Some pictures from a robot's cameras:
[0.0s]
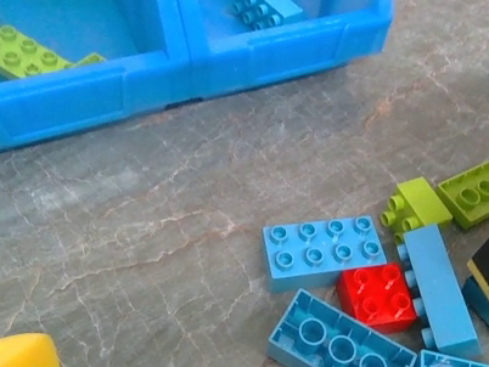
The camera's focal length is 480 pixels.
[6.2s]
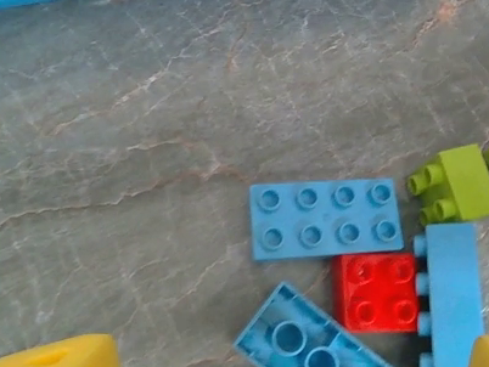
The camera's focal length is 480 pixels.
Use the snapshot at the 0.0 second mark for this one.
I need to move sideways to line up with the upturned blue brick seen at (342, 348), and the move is 24 millimeters right.
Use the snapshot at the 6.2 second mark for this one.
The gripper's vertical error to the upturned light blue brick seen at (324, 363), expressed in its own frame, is 73 millimeters down.
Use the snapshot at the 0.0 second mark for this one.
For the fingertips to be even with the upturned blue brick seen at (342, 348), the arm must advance 102 millimeters.
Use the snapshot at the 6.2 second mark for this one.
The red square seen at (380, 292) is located 110 millimeters from the end effector's fingertips.
